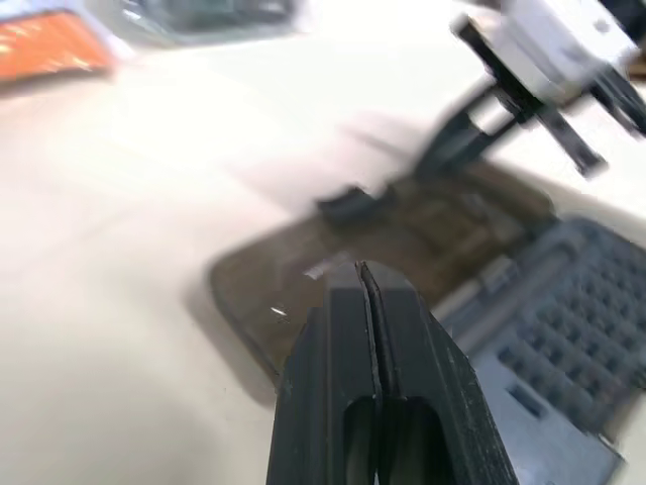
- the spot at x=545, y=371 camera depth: 158 mm.
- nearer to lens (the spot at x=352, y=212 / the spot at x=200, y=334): The spot at x=200, y=334.
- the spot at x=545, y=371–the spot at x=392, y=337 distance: 126 mm.
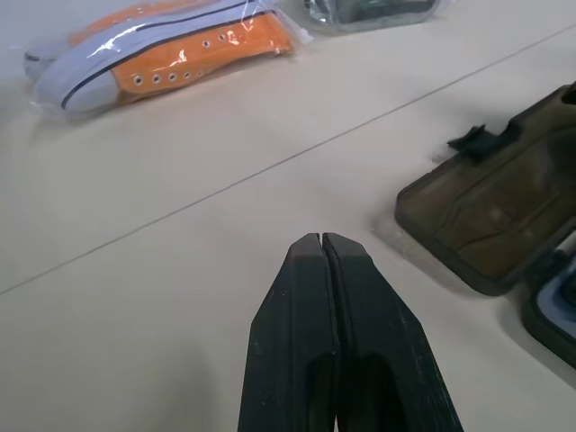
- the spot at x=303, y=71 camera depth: 390 mm.
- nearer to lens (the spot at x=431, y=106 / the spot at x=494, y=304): The spot at x=494, y=304.
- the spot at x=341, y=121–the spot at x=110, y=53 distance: 216 mm.
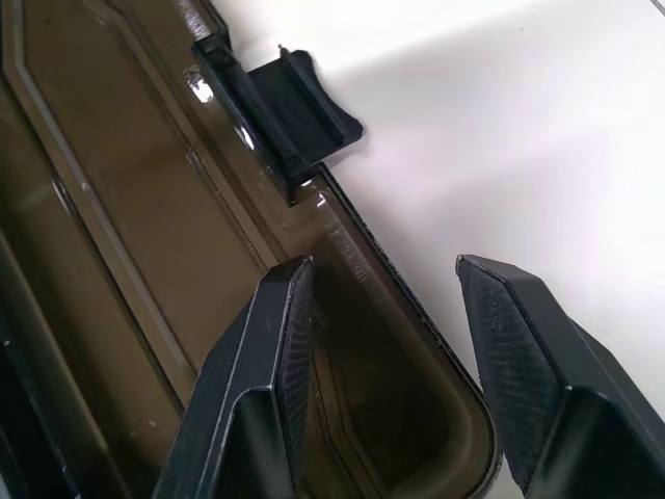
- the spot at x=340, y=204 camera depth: 112 mm.
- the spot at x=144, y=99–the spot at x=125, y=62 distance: 14 mm.
